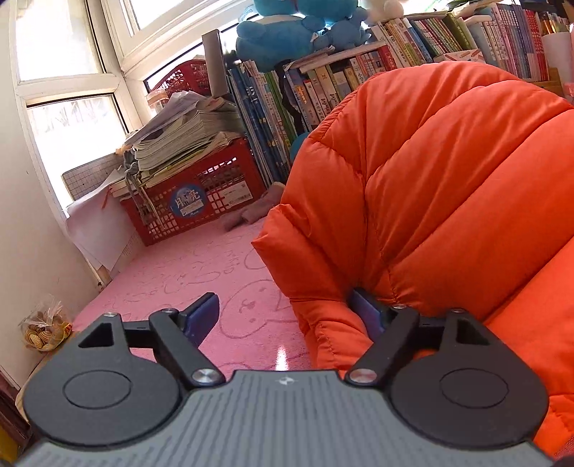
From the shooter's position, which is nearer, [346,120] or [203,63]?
[346,120]

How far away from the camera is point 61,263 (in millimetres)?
407

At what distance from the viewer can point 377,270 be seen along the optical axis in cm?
14.5

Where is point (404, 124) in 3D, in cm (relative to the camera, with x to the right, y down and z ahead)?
(7.2, -6.6, 14.3)

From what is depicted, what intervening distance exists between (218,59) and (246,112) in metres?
0.139

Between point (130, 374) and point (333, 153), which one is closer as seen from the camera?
point (130, 374)

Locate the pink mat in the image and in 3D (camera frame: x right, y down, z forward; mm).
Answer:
(201, 272), at (-115, 55, 351)

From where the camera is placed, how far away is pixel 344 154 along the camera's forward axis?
163 millimetres

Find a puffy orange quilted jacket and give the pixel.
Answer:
(437, 187)

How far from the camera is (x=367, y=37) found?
1.554 feet

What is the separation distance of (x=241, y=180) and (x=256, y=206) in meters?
0.123

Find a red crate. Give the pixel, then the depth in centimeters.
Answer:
[193,194], 59.4 centimeters

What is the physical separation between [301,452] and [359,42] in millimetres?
653

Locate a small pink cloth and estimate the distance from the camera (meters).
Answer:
(250, 212), 0.462 meters

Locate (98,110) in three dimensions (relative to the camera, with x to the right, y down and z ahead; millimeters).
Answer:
(-585, -377, 619)

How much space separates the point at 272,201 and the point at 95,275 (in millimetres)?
437

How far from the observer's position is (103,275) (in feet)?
1.668

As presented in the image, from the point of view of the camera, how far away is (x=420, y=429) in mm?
38

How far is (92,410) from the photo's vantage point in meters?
0.038

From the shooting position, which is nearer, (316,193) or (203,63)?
(316,193)

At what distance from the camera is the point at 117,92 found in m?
0.679
